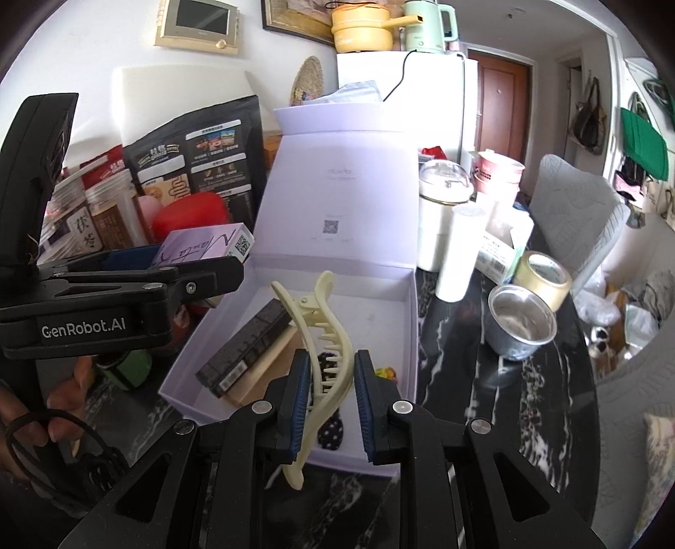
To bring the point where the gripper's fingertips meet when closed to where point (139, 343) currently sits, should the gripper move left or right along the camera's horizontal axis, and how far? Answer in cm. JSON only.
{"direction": "left", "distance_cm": 6.1}

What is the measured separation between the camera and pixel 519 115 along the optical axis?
7.192ft

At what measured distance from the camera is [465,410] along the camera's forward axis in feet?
0.718

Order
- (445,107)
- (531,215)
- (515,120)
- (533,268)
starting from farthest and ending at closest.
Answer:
(515,120) > (445,107) > (531,215) > (533,268)

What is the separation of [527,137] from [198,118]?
383.7cm

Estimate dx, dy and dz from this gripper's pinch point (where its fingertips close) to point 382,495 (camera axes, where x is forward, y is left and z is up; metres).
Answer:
(0.038, -0.042, -0.140)

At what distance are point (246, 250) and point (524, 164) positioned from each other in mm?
3833

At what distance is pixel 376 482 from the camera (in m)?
0.177

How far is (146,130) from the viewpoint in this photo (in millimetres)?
307

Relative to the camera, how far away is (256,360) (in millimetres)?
235

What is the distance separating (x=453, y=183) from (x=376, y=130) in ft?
0.514

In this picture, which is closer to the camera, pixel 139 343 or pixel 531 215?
pixel 139 343

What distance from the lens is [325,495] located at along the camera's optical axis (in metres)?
0.171

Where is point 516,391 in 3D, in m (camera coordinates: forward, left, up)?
(0.223, -0.208, -0.116)

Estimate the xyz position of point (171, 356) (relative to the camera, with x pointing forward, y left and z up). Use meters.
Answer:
(0.286, 0.210, -0.089)

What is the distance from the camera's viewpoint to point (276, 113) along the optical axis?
0.343 metres

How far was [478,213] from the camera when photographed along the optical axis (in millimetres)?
265

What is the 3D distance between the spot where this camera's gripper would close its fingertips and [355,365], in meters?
0.027

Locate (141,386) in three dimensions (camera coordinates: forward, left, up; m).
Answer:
(0.249, 0.244, -0.125)

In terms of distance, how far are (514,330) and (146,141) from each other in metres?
0.597

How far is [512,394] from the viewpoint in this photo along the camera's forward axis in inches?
8.70

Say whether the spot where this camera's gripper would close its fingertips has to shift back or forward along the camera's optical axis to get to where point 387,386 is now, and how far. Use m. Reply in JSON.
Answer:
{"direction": "back", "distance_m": 0.042}

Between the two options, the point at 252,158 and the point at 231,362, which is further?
the point at 252,158

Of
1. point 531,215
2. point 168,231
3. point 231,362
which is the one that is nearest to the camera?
point 231,362

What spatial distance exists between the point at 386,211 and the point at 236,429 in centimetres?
30.8

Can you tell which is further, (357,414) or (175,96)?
(175,96)

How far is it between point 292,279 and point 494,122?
12.375ft
